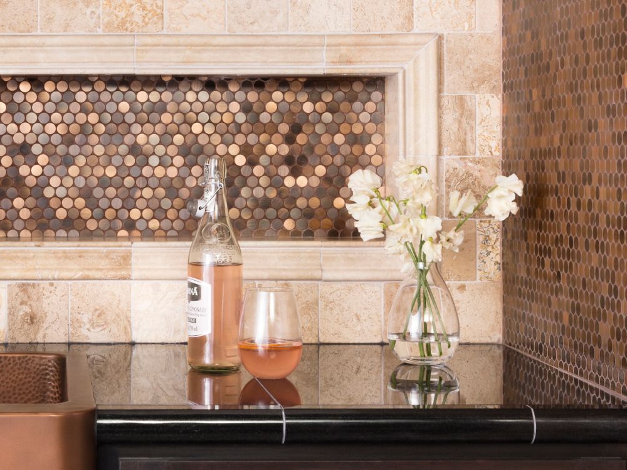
The distance from the camera to the cream colored tile seen at (37,264) comes out to 216 cm.
Point (613,92) is at a depth of 177 cm.
Along the camera's viewing axis, the stemless wine glass is 180 cm out.
